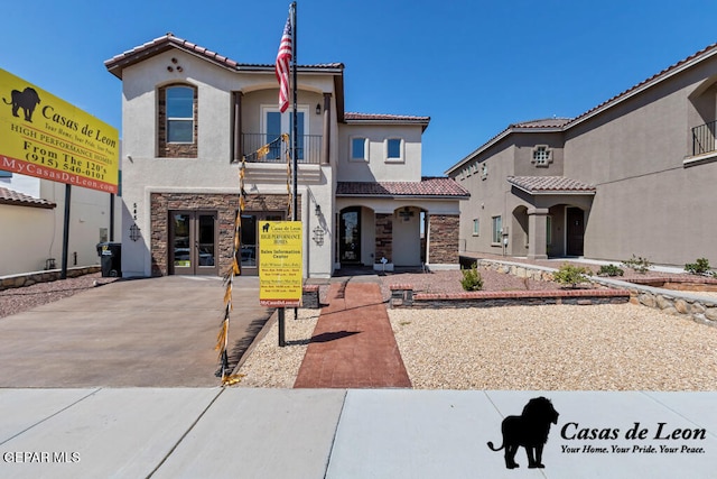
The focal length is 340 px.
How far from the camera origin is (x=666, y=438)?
3191 millimetres

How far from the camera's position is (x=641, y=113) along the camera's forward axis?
14617 millimetres

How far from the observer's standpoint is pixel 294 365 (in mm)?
4934

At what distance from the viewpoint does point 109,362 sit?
498cm

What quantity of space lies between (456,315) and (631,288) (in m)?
4.40

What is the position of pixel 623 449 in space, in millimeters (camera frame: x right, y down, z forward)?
(2389, 1889, 3061)

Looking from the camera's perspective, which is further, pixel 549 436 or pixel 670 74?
pixel 670 74

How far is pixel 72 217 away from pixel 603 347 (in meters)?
20.9

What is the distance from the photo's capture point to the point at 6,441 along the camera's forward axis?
123 inches

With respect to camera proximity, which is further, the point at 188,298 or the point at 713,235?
the point at 713,235

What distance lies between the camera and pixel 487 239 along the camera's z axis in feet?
75.1

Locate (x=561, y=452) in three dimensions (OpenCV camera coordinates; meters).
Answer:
(1.81, 1.89, 3.01)

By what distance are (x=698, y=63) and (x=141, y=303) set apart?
1968cm

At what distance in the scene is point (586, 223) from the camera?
17.6 meters

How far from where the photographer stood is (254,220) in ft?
41.2

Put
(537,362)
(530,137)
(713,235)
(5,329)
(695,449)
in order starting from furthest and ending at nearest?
1. (530,137)
2. (713,235)
3. (5,329)
4. (537,362)
5. (695,449)

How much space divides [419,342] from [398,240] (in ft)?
33.3

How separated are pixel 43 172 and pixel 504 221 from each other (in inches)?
818

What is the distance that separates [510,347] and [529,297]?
2839 mm

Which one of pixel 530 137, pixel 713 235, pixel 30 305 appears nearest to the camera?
pixel 30 305

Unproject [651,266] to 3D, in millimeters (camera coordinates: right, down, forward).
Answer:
(11430, 1049, 13242)

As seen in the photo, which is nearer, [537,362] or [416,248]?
[537,362]

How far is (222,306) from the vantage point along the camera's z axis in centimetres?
823
